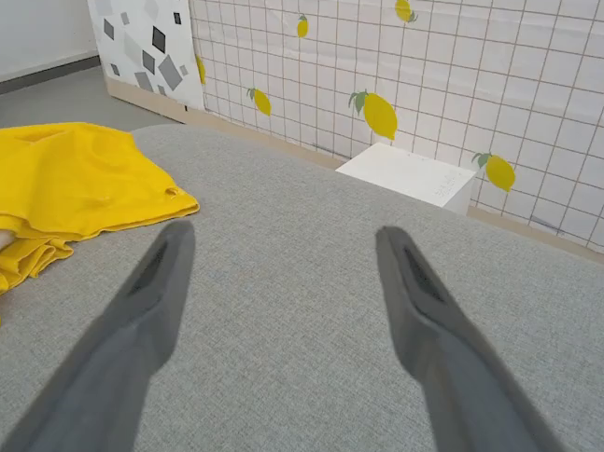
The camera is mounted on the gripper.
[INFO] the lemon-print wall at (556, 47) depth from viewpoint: 28.0 in.
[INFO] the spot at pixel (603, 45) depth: 26.6 in.
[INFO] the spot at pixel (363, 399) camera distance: 9.9 in.
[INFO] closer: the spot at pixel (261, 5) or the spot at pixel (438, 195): The spot at pixel (438, 195).
